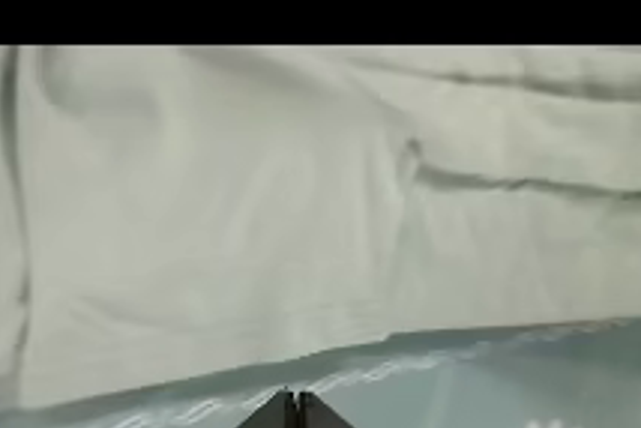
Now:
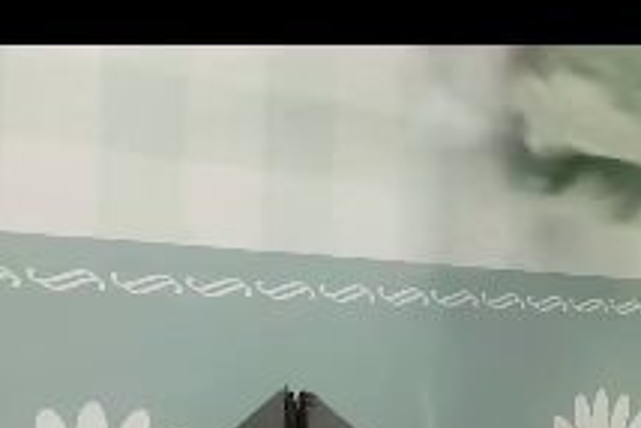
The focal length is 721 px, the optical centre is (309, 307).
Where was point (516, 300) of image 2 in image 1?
[441, 355]
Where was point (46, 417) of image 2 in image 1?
out of view
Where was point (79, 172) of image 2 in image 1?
out of view
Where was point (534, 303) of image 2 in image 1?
[459, 353]
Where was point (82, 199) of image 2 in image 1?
out of view
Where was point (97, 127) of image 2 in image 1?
out of view
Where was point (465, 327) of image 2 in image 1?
[391, 395]
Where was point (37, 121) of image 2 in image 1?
out of view
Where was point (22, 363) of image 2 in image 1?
out of view
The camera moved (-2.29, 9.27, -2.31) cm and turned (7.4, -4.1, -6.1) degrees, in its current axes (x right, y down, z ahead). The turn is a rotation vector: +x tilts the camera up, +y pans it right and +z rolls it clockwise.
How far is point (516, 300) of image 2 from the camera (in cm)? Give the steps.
Same point in image 1: (441, 355)
Lens distortion: small
With the camera's turn undone = (441, 355) rotated by (-7.4, 4.1, 6.1) degrees = (487, 468)
Disparity in y = 468 − 300 = 168 px
Pixels from centre = 468 − 307 = 161 px
Depth = (focal length × move down − pixels from centre × move ahead) ÷ disparity = (721 × 9.27 − 161 × (-2.31)) ÷ 168 = (6683.67 − (-371.91)) ÷ 168 = 7055.58 ÷ 168 = 42.0 cm
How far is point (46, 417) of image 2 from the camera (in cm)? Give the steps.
Same point in image 1: out of view, so can't triangulate
Estimated depth ≈ 30.2 cm
